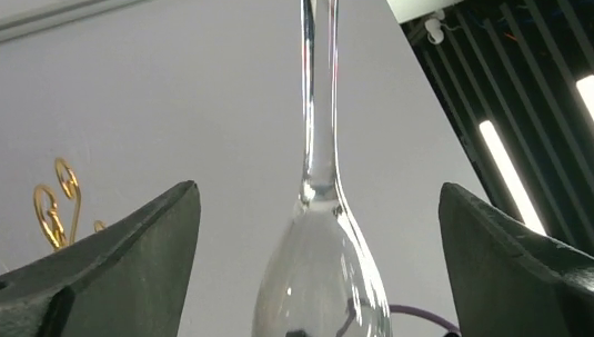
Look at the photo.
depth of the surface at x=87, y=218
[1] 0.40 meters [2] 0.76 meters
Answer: [2]
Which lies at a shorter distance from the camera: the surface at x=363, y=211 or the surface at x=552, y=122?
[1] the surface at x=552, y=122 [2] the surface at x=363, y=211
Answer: [2]
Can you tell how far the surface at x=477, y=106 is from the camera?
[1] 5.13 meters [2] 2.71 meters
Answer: [2]
